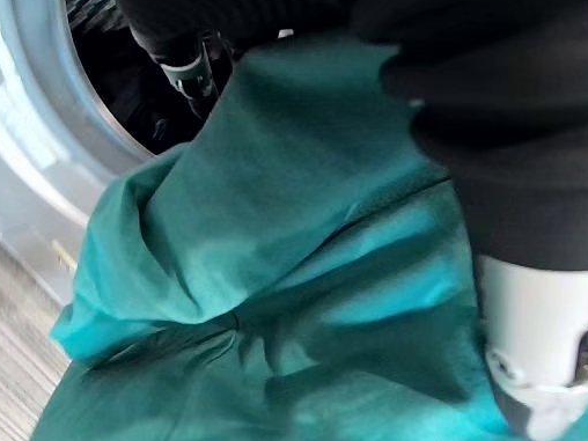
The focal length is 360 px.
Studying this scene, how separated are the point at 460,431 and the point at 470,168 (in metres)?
0.075

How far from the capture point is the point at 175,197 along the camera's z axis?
100 mm

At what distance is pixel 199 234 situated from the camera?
95 millimetres

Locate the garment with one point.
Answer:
(262, 308)

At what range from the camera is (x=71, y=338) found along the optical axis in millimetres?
125

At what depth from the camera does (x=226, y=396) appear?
11.1cm

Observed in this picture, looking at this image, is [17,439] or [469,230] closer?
[469,230]

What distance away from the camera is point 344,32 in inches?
3.52

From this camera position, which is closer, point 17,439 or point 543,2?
point 543,2

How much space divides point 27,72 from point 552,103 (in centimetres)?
46.2

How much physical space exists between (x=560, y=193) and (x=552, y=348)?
0.132 ft

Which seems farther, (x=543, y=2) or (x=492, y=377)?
(x=492, y=377)

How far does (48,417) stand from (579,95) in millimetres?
177

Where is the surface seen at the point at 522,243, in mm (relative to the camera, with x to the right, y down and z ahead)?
(45, 5, 71)

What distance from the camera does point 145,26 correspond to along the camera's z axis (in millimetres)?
82

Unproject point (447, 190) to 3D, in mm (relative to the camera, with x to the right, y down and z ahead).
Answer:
(45, -9, 106)

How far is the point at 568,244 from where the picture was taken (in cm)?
6.6

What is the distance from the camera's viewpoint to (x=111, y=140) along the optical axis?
16.70 inches
